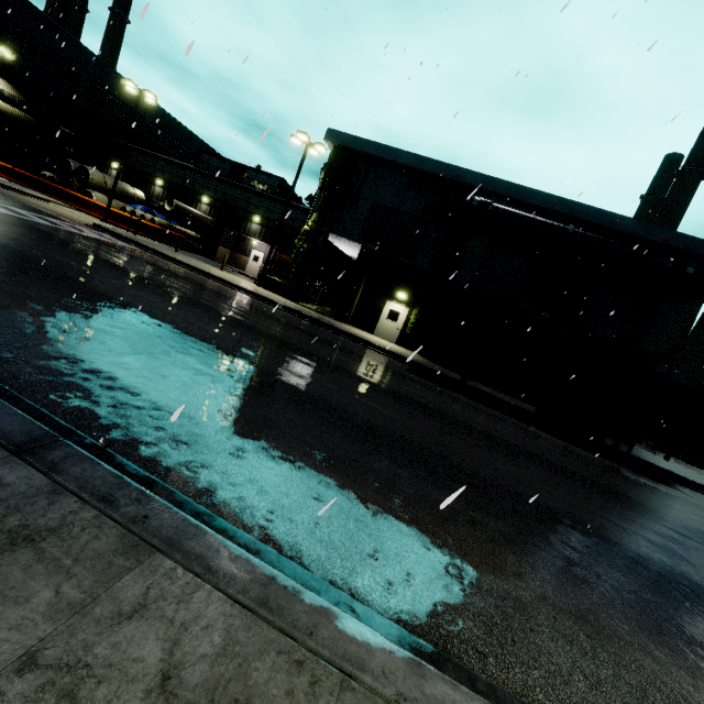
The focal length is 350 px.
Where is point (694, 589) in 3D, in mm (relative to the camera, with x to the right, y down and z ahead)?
(5061, 3501, 5199)

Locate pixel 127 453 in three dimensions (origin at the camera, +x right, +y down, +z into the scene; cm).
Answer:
(-206, 93, 323)

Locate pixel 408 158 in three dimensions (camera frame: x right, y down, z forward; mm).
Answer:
(3267, -11132, 20297)

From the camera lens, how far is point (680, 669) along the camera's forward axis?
334cm

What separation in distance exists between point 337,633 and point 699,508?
48.0ft

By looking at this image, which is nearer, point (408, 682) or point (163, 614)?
point (163, 614)

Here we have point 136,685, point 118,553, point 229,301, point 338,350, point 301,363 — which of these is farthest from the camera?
point 229,301

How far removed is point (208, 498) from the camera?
3.08 metres

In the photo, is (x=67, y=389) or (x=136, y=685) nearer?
(x=136, y=685)

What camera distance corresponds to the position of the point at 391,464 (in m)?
5.25

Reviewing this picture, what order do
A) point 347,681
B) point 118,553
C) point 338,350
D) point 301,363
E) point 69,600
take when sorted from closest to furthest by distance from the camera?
1. point 69,600
2. point 347,681
3. point 118,553
4. point 301,363
5. point 338,350

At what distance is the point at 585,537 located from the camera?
547 cm

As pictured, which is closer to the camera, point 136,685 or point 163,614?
point 136,685

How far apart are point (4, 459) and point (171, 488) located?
108 cm

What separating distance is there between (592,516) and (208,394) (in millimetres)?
7108

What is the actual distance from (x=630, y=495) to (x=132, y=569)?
11510mm

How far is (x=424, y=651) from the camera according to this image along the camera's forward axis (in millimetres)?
2377

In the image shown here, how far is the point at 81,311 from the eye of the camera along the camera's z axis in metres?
6.40

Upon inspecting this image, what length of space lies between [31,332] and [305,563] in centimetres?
490

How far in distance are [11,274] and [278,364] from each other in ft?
17.8

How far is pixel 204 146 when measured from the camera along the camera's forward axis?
54.1 m

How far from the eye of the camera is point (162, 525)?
2.26 m

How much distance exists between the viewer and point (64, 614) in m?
1.61
